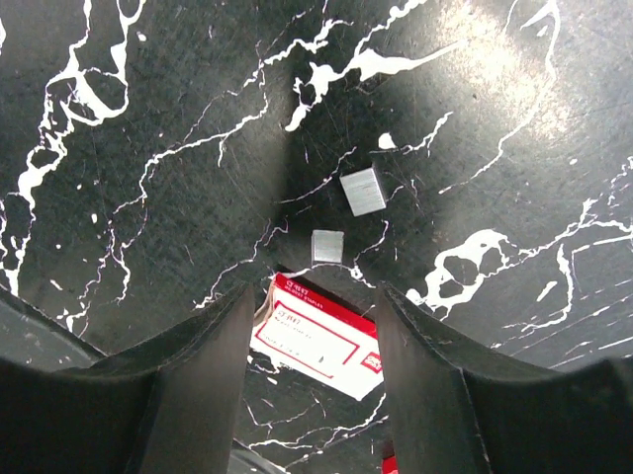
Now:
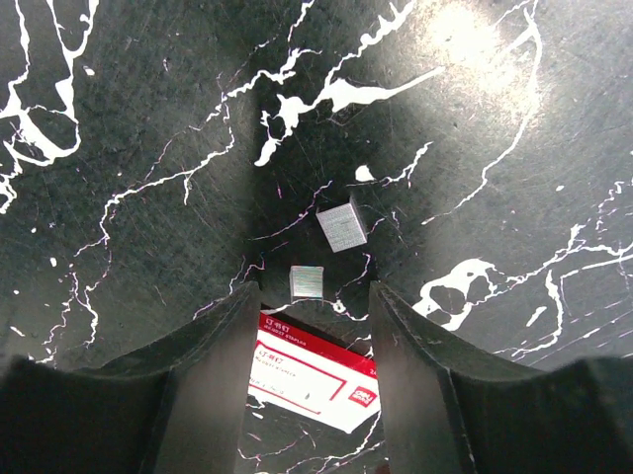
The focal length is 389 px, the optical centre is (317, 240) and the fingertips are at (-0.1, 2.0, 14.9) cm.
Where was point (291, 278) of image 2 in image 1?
[313, 243]
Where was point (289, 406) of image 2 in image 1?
[303, 369]
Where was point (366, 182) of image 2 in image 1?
[388, 149]
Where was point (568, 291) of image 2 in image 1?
[578, 267]
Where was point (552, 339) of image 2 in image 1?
[561, 315]
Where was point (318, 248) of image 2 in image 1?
[340, 212]
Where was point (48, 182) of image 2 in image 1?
[96, 141]
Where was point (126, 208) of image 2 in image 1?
[164, 168]
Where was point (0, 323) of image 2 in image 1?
[43, 276]
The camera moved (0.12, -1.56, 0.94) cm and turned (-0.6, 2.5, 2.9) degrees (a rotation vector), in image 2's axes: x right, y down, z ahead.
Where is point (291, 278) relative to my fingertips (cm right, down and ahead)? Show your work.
Match in image 1: (313, 243)
Lens distortion: small
Corrected for the turn = (313, 243) rotated by (0.6, -2.5, -2.9) degrees = (296, 240)
Shift in y = 240 − 278 = -38 px
Pixels from centre = 240 − 240 = 0 px
Depth = (focal length × move down − pixels from centre × move ahead) ÷ shift = (389 × (-1.56) − 0 × 0.94) ÷ (-38) = (-606.84 − 0) ÷ (-38) = -606.84 ÷ (-38) = 16.0 cm
Right of the camera = (x − centre x) × depth ÷ focal length = (291 − 317) × 16.0 ÷ 389 = -1.1 cm
Down from the camera = (y − centre y) × depth ÷ focal length = (278 − 240) × 16.0 ÷ 389 = 1.6 cm
Offset = (right, down, depth) − fingertips = (-1.1, 1.6, 16.0) − (-0.1, 2.0, 14.9) = (-1.0, -0.4, 1.1) cm
If I closed now, would that point be between the fingertips? maybe
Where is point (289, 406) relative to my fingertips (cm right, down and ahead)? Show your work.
Match in image 1: (303, 369)
Lens distortion: small
Corrected for the turn = (303, 369) rotated by (0.6, -2.5, -2.9) degrees = (292, 366)
Shift in y = 366 − 406 = -40 px
Pixels from centre = 366 − 240 = 126 px
Depth = (focal length × move down − pixels from centre × move ahead) ÷ shift = (389 × (-1.56) − 126 × 0.94) ÷ (-40) = (-606.84 − 118.44) ÷ (-40) = -725.28 ÷ (-40) = 18.1 cm
Right of the camera = (x − centre x) × depth ÷ focal length = (289 − 317) × 18.1 ÷ 389 = -1.3 cm
Down from the camera = (y − centre y) × depth ÷ focal length = (406 − 240) × 18.1 ÷ 389 = 7.7 cm
Offset = (right, down, depth) − fingertips = (-1.3, 7.7, 18.1) − (-0.1, 2.0, 14.9) = (-1.2, 5.7, 3.2) cm
If I closed now, would that point be between the fingertips? no
